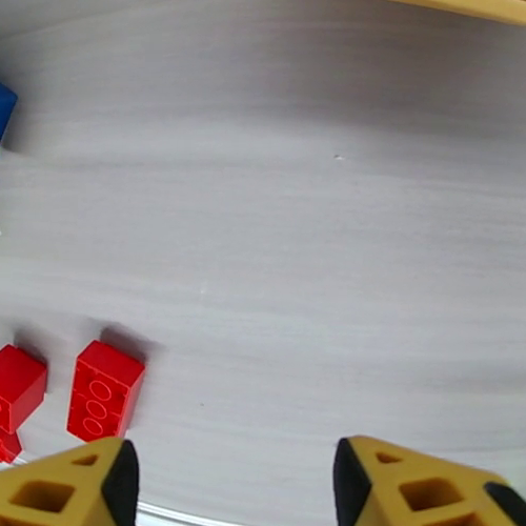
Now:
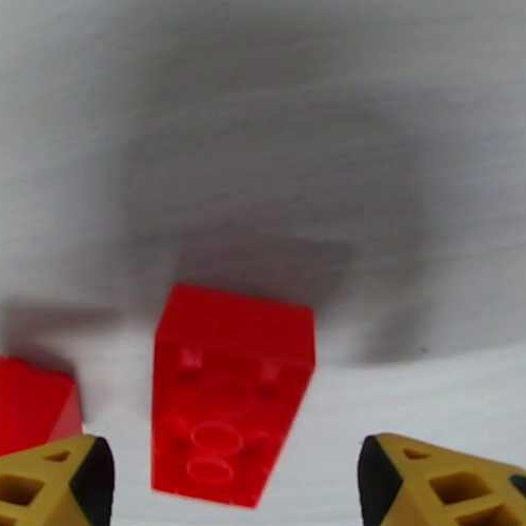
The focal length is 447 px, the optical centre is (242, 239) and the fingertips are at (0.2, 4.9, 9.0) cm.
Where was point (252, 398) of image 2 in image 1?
[110, 393]
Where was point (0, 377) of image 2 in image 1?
[11, 357]
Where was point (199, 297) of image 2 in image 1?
[101, 347]
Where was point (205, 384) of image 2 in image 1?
[94, 385]
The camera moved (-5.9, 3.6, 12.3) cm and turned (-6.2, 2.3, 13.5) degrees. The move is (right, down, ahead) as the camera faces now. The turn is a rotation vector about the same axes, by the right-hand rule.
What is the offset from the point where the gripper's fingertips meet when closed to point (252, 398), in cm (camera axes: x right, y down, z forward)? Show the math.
In image 1: (110, 393)
Lens distortion: too large to triangulate
Depth by eye ≈ 8.7 cm
Right of the camera = (x − centre x) × depth ÷ focal length = (252 − 242) × 8.7 ÷ 447 = 0.2 cm
Down from the camera = (y − centre y) × depth ÷ focal length = (398 − 239) × 8.7 ÷ 447 = 3.1 cm
Offset = (right, down, depth) − fingertips = (0.2, 3.1, 8.7) − (0.2, 4.9, 9.0) = (0.0, -1.8, -0.3) cm
Is that point where the fingertips would close? maybe
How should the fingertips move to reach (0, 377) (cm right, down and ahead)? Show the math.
In image 1: (11, 357)
Lens distortion: too large to triangulate
Depth by eye ≈ 11.1 cm
Right of the camera ≈ -7.1 cm
Down from the camera ≈ 4.0 cm
Offset = (right, down, depth) − fingertips = (-7.1, 4.0, 11.1) − (0.2, 4.9, 9.0) = (-7.3, -0.9, 2.1) cm
Is that point where the fingertips would close? no
